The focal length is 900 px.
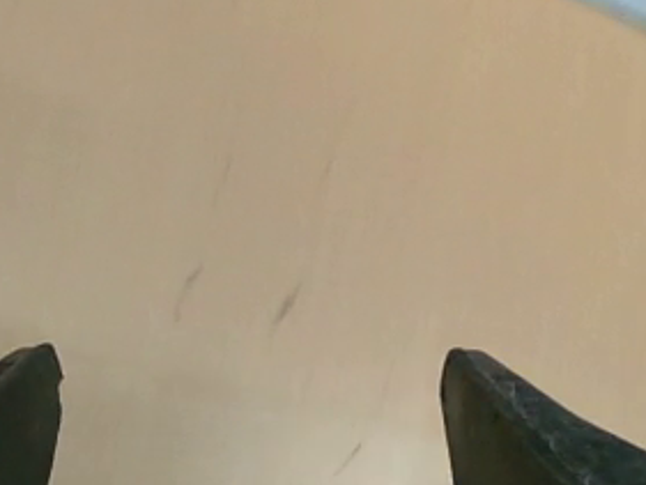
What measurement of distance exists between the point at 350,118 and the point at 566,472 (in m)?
0.230

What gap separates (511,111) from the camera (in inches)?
13.33

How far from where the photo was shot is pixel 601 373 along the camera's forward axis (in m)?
0.337

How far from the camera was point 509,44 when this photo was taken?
0.343 meters

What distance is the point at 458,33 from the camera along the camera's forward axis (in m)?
0.335

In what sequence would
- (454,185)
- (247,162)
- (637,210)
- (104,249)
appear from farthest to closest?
1. (637,210)
2. (454,185)
3. (247,162)
4. (104,249)

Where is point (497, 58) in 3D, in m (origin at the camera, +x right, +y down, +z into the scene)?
(0.065, -0.068, 0.340)

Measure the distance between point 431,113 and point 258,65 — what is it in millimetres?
66

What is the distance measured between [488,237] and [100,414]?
0.492 feet

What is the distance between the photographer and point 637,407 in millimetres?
341

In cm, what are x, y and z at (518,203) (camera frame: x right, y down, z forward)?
(7.1, -1.4, 33.4)

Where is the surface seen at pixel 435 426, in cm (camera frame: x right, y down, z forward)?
(3.8, 6.2, 30.6)

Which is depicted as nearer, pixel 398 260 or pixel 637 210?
pixel 398 260

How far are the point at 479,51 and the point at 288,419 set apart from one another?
0.153 meters

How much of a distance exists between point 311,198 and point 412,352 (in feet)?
0.205

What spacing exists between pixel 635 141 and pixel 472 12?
85 millimetres

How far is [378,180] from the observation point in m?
0.311

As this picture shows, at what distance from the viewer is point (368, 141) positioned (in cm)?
31.2

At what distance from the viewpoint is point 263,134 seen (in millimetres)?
297

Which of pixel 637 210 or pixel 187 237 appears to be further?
pixel 637 210

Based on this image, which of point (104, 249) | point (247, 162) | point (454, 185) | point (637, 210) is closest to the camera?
point (104, 249)

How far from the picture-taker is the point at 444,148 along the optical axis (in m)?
0.324

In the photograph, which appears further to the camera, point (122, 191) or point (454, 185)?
point (454, 185)
